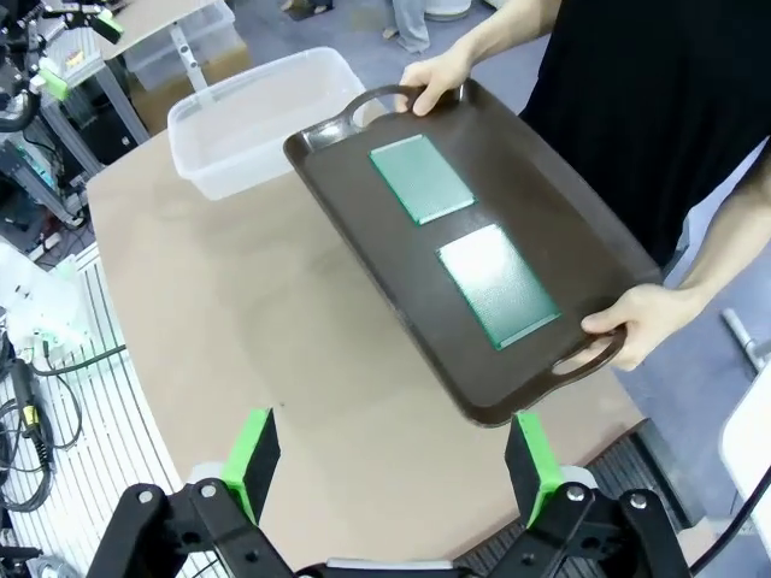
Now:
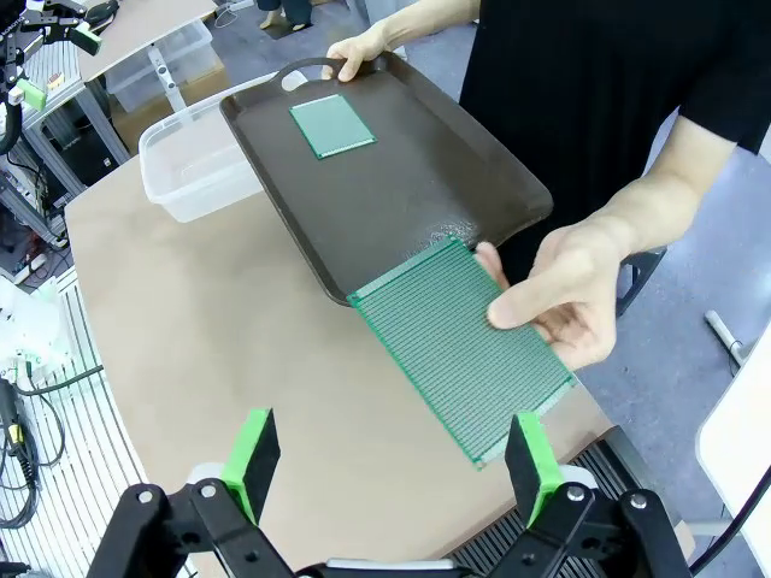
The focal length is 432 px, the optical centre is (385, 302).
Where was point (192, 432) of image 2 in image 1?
[219, 416]
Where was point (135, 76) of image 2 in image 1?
[156, 55]
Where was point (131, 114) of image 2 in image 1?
[151, 93]
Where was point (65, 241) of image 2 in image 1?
[81, 220]
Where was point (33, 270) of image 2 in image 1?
[47, 249]
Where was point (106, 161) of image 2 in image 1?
[125, 140]
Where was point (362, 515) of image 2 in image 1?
[394, 503]
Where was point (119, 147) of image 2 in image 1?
[138, 126]
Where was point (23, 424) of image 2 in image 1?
[38, 405]
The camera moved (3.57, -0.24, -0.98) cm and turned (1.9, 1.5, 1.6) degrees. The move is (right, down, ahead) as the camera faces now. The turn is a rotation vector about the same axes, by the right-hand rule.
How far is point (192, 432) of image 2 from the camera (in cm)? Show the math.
Same point in image 1: (219, 416)
Lens distortion: too large to triangulate
Depth by eye: about 55.2 cm
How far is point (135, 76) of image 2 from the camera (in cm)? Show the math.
Same point in image 1: (156, 55)
Lens distortion: too large to triangulate
Depth by eye: about 147.8 cm
